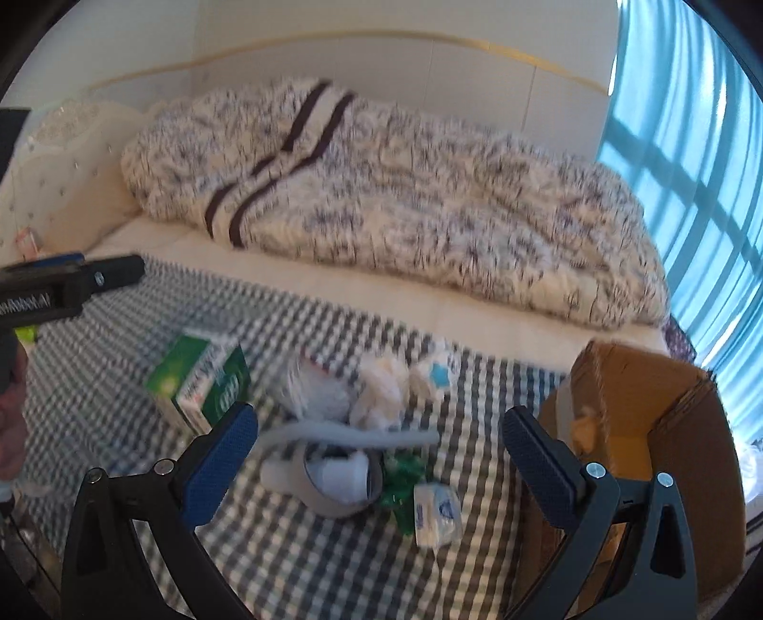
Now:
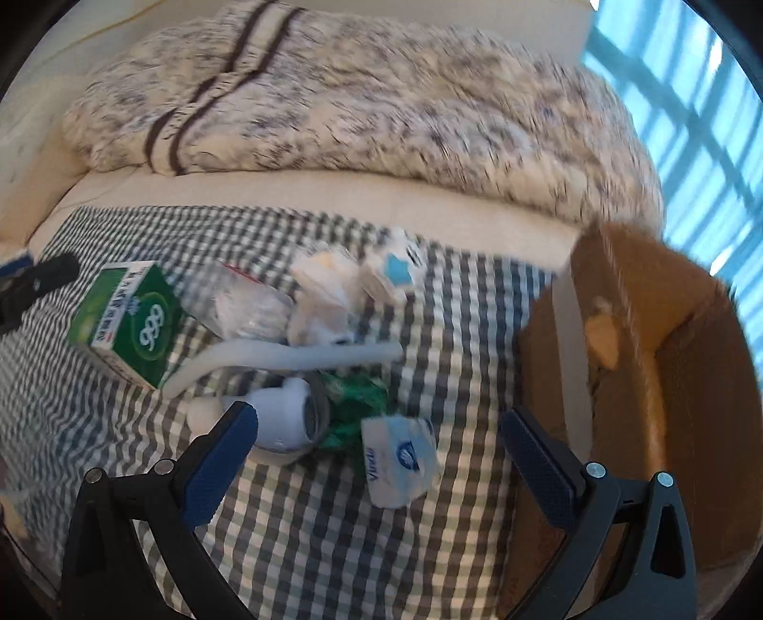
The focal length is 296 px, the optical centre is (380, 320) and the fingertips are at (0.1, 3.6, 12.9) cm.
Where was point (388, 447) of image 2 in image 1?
[433, 504]
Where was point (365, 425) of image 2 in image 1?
[416, 489]
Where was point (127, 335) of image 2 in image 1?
[213, 399]
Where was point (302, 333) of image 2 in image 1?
[362, 418]
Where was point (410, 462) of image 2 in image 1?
[448, 515]
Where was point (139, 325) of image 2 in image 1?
[220, 391]
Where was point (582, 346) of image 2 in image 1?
[570, 438]
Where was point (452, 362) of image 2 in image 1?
[476, 447]
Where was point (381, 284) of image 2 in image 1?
[426, 386]
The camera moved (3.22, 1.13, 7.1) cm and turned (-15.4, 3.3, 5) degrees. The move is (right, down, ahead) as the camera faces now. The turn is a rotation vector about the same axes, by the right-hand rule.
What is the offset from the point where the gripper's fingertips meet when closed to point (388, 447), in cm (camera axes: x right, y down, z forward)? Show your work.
Match in image 1: (433, 504)
Lens distortion: too large to triangulate
Depth ≈ 14.5 cm
Right of the camera ≈ 0.4 cm
Down from the camera ≈ 6.6 cm
Offset = (right, down, depth) − fingertips = (0.4, 6.6, 14.5) − (0.1, 3.6, 12.9) = (0.3, 3.0, 1.6) cm
If I closed now, would that point be between the fingertips? no
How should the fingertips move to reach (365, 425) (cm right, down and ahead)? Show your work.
Match in image 1: (416, 489)
Lens distortion: too large to triangulate
Depth ≈ 15.4 cm
Right of the camera ≈ -0.8 cm
Down from the camera ≈ 5.7 cm
Offset = (right, down, depth) − fingertips = (-0.8, 5.7, 15.4) − (0.1, 3.6, 12.9) = (-0.9, 2.1, 2.5) cm
If I closed now, would that point be between the fingertips? no
